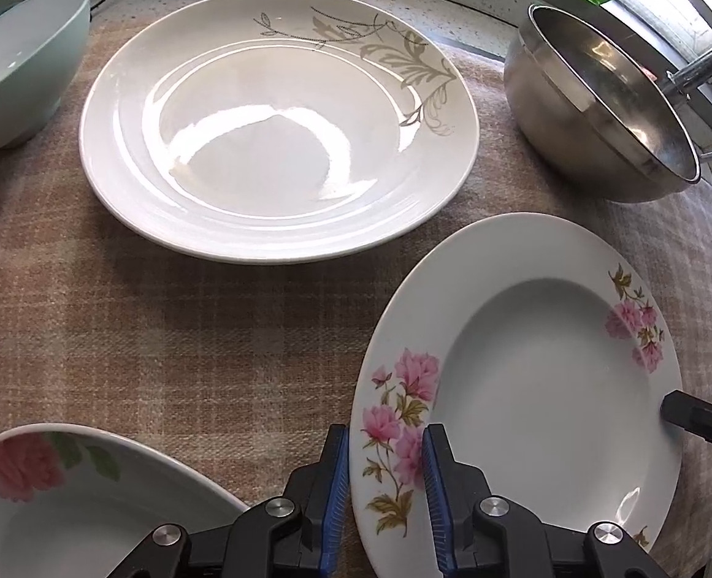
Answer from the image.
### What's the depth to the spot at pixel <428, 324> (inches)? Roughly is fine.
5 inches

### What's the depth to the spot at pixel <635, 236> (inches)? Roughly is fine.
9 inches

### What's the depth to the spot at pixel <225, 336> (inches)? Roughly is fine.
5 inches

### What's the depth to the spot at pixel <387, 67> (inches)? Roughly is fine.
7 inches

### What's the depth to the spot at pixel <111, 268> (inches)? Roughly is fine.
5 inches

